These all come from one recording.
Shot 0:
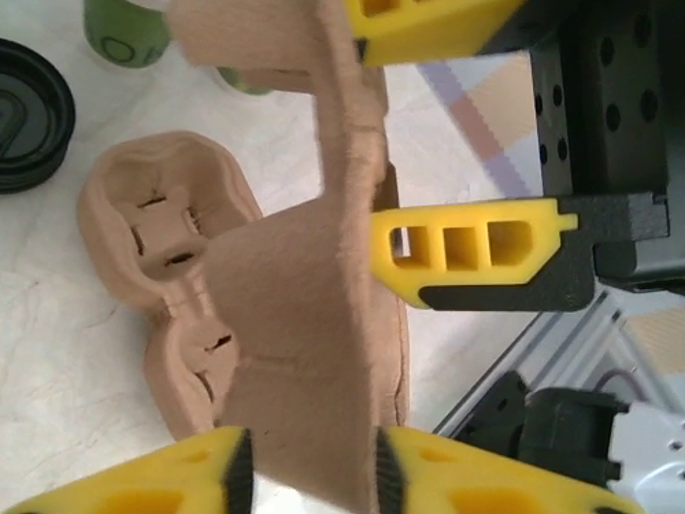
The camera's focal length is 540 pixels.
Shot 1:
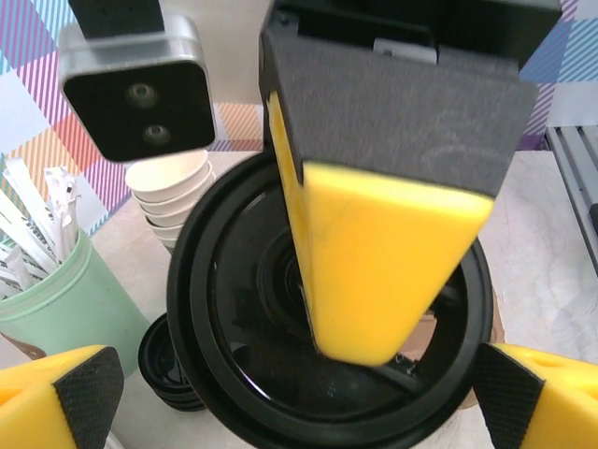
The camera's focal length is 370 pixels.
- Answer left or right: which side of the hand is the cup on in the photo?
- left
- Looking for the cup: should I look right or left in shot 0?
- left
